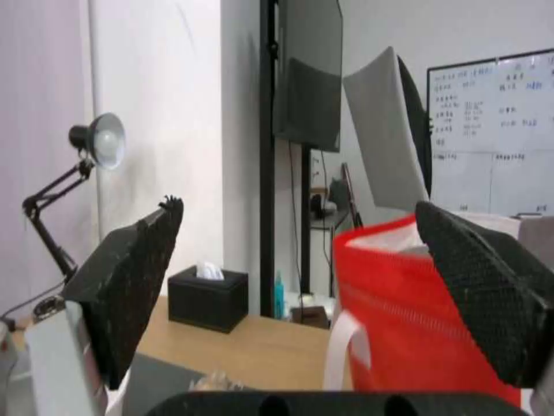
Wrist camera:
Q: Please tell me the depth of the point at (508, 192) as seen from the camera.
A: About 229.8 cm.
Q: Would you say the point at (282, 181) sits under 230 cm away from the camera?
A: Yes.
Q: how far away is the point at (255, 212) from the camera in this shot
A: About 107.1 cm.
Q: What is the distance between the point at (271, 281) and the point at (255, 212), measured point to point?
A: About 20.5 cm.
Q: Find the depth of the point at (86, 88).
A: About 103.7 cm.
Q: What's the range from the camera to the point at (56, 19)?
A: About 104.5 cm.
